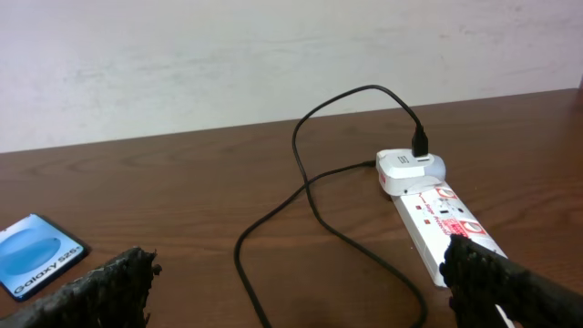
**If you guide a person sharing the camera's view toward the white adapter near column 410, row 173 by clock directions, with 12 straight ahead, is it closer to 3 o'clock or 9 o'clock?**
3 o'clock

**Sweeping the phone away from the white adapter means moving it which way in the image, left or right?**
Left

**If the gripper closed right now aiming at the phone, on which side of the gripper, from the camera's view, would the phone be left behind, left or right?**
Left

